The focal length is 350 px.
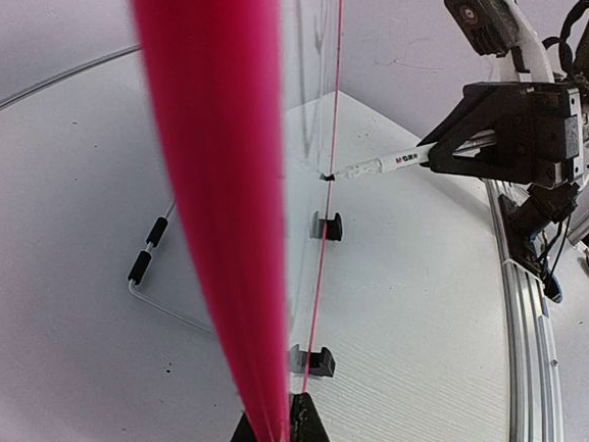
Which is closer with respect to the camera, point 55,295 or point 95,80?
point 55,295

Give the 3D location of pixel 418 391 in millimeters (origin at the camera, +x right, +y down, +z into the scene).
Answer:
(115, 156, 280)

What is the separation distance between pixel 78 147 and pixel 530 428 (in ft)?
1.942

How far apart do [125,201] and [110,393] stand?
0.178 metres

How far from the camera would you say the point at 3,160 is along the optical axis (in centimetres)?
27.0

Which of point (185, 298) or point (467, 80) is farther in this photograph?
point (467, 80)

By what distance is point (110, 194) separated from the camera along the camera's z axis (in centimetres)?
30.1

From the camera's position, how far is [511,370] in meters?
0.339

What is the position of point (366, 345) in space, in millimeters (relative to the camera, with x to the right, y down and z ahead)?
(66, 112, 296)

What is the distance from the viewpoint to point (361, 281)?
34.7cm

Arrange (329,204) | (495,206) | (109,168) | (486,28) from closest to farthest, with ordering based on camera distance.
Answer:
(486,28)
(109,168)
(329,204)
(495,206)

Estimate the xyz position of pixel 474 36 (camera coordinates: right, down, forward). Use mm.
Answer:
(125, -127, 195)

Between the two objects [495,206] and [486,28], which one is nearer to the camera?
[486,28]

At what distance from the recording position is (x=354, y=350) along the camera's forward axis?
0.288 m

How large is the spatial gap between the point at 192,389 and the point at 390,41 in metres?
0.684

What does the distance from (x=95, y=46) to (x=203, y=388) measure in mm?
541

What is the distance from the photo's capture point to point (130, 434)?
179 mm

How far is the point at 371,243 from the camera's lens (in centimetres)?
39.3

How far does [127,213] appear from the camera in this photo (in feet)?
0.964

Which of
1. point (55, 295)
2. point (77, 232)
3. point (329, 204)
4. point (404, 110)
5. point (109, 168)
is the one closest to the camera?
point (55, 295)

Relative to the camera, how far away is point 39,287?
21.5 centimetres

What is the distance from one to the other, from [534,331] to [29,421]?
0.560m

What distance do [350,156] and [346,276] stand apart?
0.229 metres
